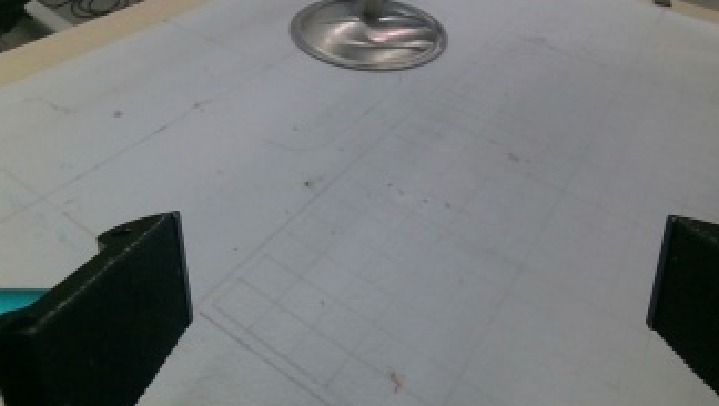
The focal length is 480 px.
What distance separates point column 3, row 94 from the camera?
361 mm

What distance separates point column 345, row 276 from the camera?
262 mm

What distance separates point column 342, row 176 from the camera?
318 mm

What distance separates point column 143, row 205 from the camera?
290 mm

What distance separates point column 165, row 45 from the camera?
424 mm

